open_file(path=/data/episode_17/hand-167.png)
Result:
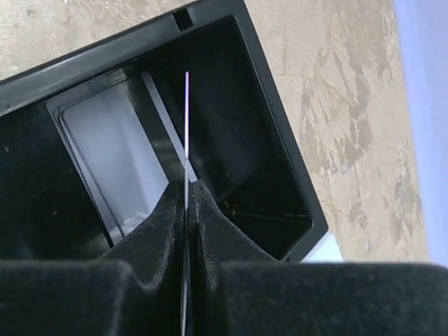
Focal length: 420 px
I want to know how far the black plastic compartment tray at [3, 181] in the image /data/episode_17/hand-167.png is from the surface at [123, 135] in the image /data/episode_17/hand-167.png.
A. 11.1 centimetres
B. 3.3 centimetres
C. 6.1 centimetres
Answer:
C
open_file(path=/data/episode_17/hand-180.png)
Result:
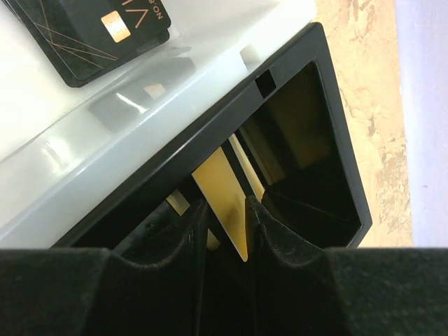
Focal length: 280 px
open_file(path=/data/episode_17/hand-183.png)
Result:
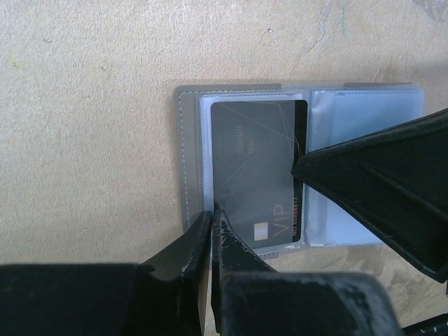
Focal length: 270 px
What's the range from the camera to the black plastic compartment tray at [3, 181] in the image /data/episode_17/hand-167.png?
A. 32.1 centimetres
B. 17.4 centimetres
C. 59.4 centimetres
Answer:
B
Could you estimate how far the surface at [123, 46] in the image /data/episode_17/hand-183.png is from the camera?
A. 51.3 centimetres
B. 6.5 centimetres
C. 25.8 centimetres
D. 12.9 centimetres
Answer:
D
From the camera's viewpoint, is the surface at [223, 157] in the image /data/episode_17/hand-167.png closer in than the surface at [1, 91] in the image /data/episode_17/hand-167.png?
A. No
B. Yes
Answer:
A
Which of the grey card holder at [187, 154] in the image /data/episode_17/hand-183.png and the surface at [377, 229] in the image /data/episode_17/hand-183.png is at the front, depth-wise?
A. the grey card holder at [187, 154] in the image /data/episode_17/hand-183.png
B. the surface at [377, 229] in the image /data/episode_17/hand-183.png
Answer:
B
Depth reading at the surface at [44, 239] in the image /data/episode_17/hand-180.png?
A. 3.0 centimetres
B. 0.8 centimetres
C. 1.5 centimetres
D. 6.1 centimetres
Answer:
D
